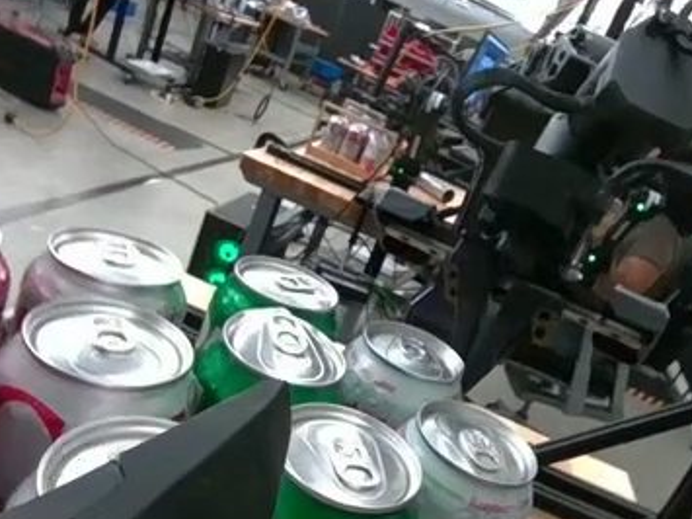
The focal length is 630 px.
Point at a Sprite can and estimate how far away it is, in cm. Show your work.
Location: (269, 283)
Endpoints: (210, 298), (337, 296)
Span in the image = √((337 − 210)² + (298 − 296)²) = 127 px
Physical span ≈ 6.3 cm
Depth = focal length × physical span / span in the image = 630 × 6.3 / 127 = 31.3 cm
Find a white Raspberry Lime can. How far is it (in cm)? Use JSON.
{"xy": [478, 459], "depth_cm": 25.4}
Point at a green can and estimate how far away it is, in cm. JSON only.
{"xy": [344, 518], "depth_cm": 19.7}
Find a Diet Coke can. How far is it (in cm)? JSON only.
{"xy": [92, 363], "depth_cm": 20.6}
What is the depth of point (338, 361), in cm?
27.4
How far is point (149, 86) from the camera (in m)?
5.262
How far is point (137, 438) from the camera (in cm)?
18.2
